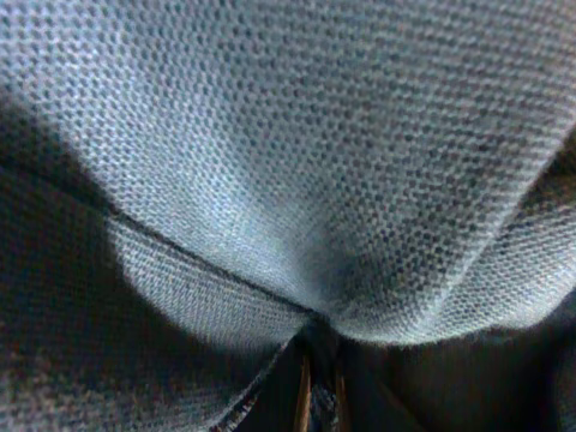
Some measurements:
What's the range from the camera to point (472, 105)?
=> 2.3 in
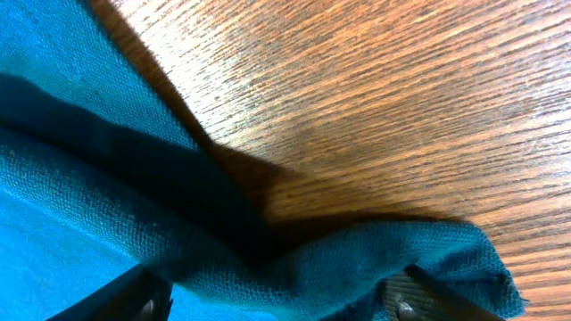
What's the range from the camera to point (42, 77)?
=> 3.6 in
